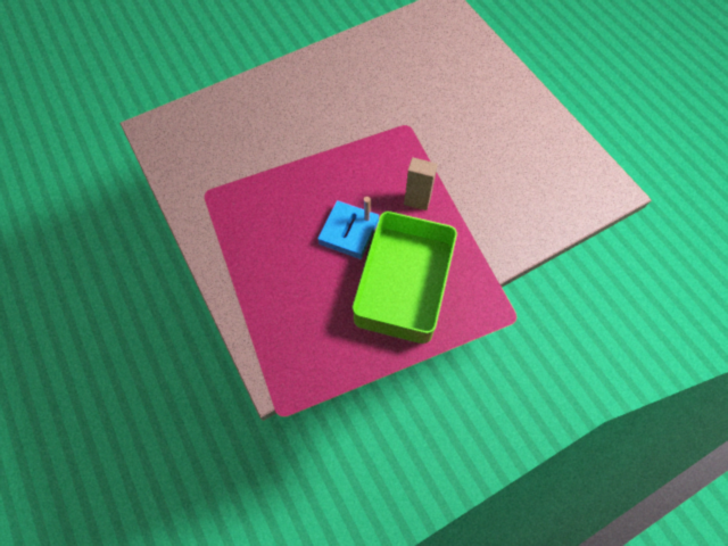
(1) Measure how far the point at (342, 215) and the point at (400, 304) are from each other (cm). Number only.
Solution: 18.0
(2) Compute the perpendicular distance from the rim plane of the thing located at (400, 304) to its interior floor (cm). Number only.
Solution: 5.3
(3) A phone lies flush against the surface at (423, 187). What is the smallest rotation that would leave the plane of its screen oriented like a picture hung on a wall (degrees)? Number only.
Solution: 0
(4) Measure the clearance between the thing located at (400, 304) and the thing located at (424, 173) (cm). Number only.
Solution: 5.1
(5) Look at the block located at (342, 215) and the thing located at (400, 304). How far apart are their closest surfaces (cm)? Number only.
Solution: 1.0
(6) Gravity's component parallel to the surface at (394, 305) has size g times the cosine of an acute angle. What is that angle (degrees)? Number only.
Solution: 90
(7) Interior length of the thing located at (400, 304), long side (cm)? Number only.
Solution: 17.9
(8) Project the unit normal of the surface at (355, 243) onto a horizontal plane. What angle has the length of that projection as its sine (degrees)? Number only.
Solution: 1
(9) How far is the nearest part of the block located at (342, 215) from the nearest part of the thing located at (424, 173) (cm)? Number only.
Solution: 5.4
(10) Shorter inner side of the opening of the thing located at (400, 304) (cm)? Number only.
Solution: 12.1
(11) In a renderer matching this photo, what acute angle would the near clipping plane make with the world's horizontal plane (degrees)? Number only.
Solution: 25
